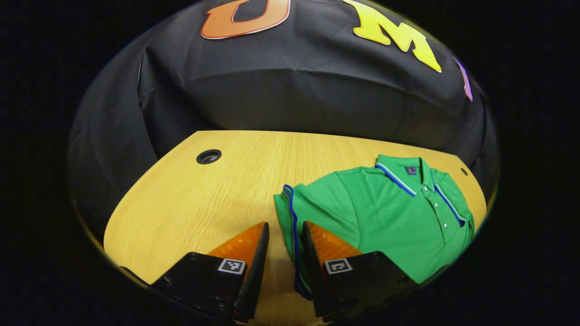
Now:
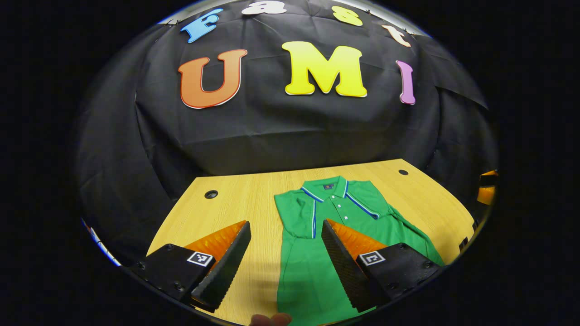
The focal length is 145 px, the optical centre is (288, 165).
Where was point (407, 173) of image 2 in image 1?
[466, 173]
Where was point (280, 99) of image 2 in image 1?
[346, 37]
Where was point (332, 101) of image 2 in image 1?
[412, 62]
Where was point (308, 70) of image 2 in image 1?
[379, 24]
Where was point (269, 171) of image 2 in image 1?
[314, 134]
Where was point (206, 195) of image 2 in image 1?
[202, 157]
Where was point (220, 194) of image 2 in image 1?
[226, 157]
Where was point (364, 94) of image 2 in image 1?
[439, 70]
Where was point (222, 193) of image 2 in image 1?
[229, 155]
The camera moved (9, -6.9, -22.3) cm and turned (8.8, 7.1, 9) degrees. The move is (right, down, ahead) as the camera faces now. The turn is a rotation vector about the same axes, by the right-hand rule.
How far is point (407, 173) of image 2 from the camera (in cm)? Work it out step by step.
Same point in image 1: (466, 173)
Lens distortion: too large to triangulate
Depth by eye ≈ 50.3 cm
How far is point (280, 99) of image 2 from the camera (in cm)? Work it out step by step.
Same point in image 1: (346, 37)
Lens distortion: too large to triangulate
Depth by eye ≈ 47.9 cm
